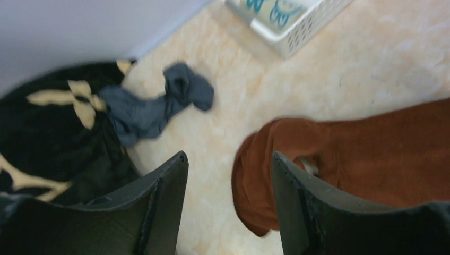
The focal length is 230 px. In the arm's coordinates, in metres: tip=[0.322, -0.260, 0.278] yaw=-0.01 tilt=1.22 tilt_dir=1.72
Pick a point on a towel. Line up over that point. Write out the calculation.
Towel: pixel (371, 154)
Spot straight below the gripper: (289, 184)
Error right in the picture ≈ 0.124 m
Error up in the picture ≈ 0.041 m
Picture right, in the arm's axes = (cos(yaw), sin(yaw)) = (cos(-0.01), sin(-0.01)) = (1.000, -0.010)
Picture up, in the arm's axes = (-sin(yaw), cos(yaw)) = (0.010, 1.000)
Move = error right × picture right + error up × picture up = 0.124 × (1.000, -0.010) + 0.041 × (0.010, 1.000) = (0.124, 0.040) m
Target = tip + move = (0.322, -0.260) + (0.124, 0.040) = (0.446, -0.220) m
Distance to move = √(0.124² + 0.040²) = 0.130 m
Already lined up (within 0.02 m)? 0.130 ≥ 0.02, so no
